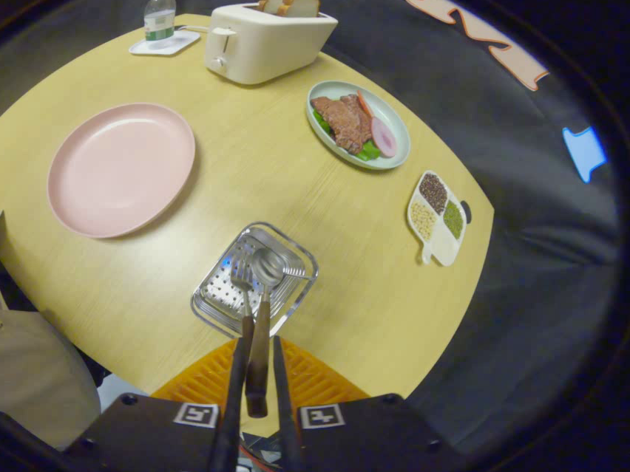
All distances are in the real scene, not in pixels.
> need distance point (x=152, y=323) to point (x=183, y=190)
roughly 207 mm
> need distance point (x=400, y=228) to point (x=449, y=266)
roughly 164 mm
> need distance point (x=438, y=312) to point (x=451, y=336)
roughly 106 mm
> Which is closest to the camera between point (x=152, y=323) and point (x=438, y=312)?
The nearer one is point (x=152, y=323).
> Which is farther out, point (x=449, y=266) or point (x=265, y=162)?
The farther one is point (x=449, y=266).
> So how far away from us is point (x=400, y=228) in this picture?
The depth is 395 mm.
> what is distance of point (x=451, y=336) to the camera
It's about 441 mm away.
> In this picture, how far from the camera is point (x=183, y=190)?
276 mm, roughly.
